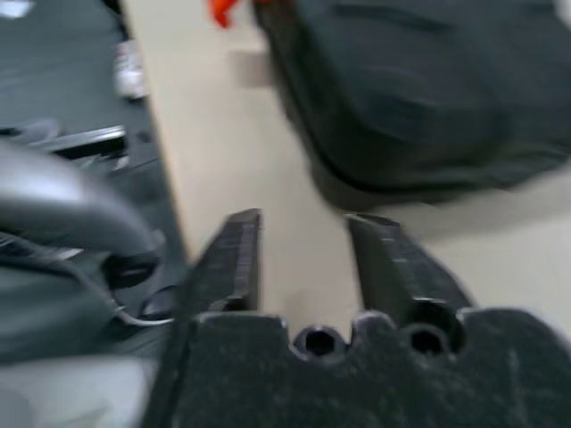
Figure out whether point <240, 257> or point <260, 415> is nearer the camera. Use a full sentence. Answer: Depth-wise, of point <260, 415> and point <240, 257>, the nearer is point <260, 415>.
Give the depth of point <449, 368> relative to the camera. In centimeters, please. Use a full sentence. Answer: Relative to the camera, point <449, 368> sits at a depth of 5.4 cm.
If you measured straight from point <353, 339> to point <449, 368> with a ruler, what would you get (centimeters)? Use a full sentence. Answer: Point <449, 368> lies at a distance from point <353, 339> of about 1.5 cm.
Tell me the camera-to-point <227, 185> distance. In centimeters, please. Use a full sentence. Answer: The z-distance from the camera to point <227, 185> is 17.2 cm.
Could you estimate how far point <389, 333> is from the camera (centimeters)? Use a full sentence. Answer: From the viewpoint of this photo, point <389, 333> is 6.1 cm away.
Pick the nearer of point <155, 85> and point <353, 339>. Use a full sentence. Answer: In the depth comparison of point <155, 85> and point <353, 339>, the closer one is point <353, 339>.
